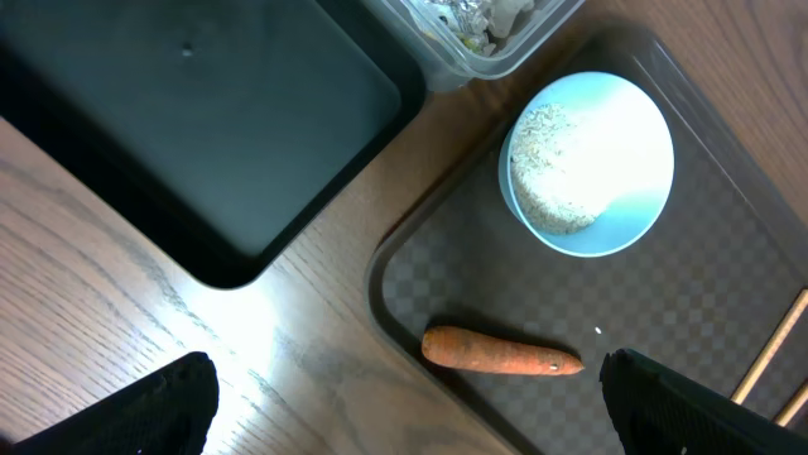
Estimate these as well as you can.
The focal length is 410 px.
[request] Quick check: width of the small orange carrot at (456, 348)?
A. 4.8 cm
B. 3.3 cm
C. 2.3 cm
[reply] C. 2.3 cm
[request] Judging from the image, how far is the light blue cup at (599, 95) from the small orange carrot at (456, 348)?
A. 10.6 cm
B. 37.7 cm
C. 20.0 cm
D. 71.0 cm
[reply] C. 20.0 cm
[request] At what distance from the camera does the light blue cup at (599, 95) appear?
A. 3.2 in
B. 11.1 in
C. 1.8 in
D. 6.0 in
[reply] B. 11.1 in
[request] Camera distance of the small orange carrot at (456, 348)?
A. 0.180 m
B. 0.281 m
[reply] B. 0.281 m
